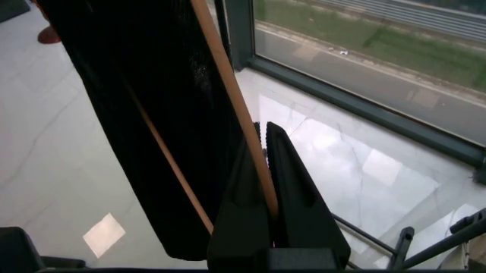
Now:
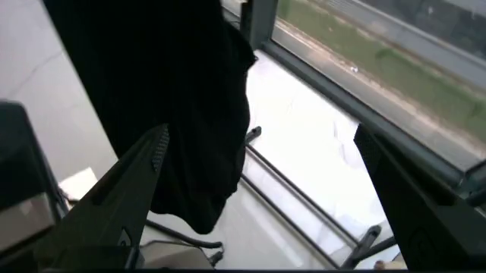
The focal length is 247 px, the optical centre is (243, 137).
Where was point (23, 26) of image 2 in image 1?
[13, 96]
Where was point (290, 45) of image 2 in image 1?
[273, 47]
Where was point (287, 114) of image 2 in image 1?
[288, 118]
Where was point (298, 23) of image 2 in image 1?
[275, 24]
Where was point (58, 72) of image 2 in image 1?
[56, 134]
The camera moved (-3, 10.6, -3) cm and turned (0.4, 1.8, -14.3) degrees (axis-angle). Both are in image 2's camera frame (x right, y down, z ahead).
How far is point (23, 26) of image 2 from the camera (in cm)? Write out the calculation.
Same point in image 1: (13, 96)
Lens distortion: too large to triangulate
Depth by eye ≈ 179.6 cm
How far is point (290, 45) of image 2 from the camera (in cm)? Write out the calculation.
Same point in image 1: (273, 47)
Lens distortion: small
Corrected for the turn = (273, 47) rotated by (-0.4, -1.8, 14.3) degrees = (286, 59)
Shift in y = 59 − 45 = 14 px
Pixels from centre = 59 − 137 = -78 px
Depth = (focal length × move down − pixels from centre × move ahead) / shift = (247 × 10.6 − (-78) × (-3)) / 14 = (2618.2 − 234) / 14 = 2384.2 / 14 = 170.3 cm
